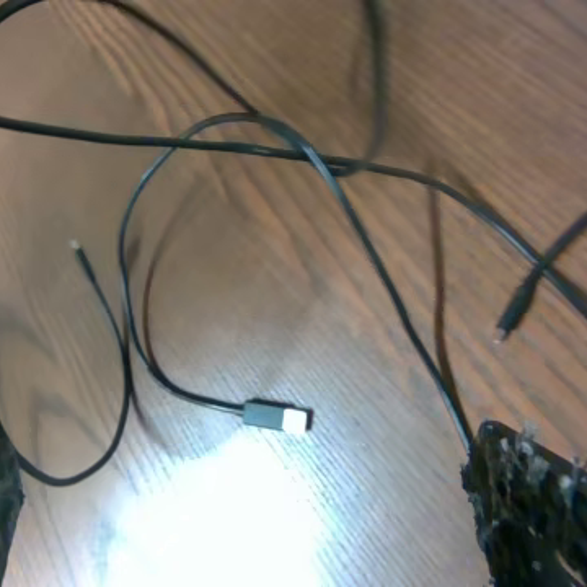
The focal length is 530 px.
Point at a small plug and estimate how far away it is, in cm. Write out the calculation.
Position in the image: (266, 414)
Edges: (243, 410), (311, 422)
Apparent size = √((311 - 243)² + (422 - 410)²) = 69 px
Actual size ≈ 4.2 cm
Distance = focal length · actual size / apparent size = 530 · 4.2 / 69 = 32.3 cm
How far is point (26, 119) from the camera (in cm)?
48.2
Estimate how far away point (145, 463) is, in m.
0.36
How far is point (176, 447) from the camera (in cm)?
35.0
